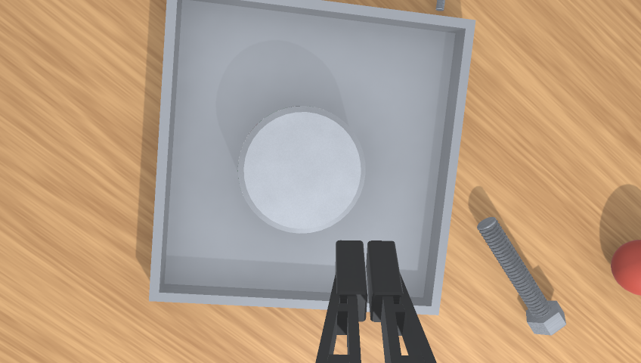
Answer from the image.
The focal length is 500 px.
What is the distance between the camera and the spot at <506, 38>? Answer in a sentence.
It's roughly 36.9 centimeters from the lens.
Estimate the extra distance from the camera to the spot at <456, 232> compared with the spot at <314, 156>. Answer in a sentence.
The gap is 5.8 centimeters.
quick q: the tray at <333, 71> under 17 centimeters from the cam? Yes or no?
No
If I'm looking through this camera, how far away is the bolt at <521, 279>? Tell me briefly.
Somewhere near 37.3 centimeters.
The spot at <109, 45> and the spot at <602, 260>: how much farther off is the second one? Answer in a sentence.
That's about 6.3 centimeters.
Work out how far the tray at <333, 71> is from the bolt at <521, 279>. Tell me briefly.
Straight line: 20.9 centimeters.
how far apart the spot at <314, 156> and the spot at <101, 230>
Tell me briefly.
Around 16.2 centimeters.
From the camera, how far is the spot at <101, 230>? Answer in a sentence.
It's 35.1 centimeters away.
